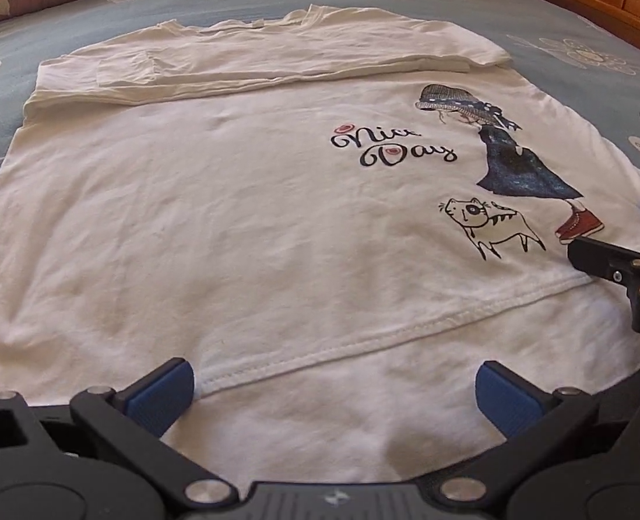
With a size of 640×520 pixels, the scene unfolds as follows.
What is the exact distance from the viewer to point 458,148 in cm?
26.7

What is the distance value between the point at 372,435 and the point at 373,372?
26mm

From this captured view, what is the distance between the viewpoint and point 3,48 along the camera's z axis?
47.5 centimetres

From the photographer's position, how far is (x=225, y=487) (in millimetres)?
62

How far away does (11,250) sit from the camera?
18.6 cm

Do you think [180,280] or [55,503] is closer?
[55,503]

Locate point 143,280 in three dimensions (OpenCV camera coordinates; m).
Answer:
(-0.078, 0.009, 0.180)

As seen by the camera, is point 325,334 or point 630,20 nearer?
point 325,334

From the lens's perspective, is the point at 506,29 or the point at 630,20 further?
the point at 630,20

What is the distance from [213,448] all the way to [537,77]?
456 millimetres

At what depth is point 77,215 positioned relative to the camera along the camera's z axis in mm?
207

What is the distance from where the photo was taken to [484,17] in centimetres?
59.5

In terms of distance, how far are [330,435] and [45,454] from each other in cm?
9.7

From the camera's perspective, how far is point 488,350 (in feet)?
0.541

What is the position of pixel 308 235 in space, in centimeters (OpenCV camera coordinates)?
(-0.5, -1.2, 20.6)

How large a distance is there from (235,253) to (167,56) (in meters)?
0.283

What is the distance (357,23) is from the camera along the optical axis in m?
0.478
